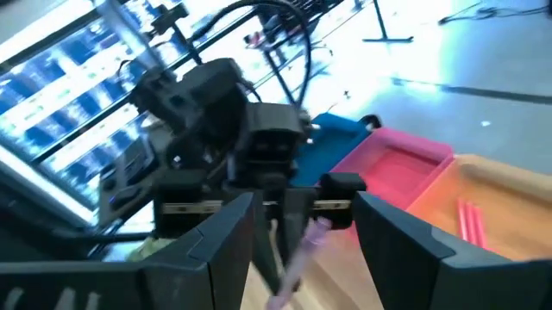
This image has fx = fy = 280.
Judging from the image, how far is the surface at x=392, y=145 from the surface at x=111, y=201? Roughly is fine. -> 1.0 m
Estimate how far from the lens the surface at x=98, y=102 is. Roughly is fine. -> 3.2 m
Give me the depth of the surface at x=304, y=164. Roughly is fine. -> 0.8 m
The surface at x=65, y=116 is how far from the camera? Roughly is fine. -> 3.1 m
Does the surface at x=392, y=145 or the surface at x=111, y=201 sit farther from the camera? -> the surface at x=111, y=201
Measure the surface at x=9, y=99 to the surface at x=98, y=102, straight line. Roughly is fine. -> 0.8 m
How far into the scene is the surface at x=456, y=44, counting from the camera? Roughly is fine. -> 2.7 m
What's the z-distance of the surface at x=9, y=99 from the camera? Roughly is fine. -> 2.8 m
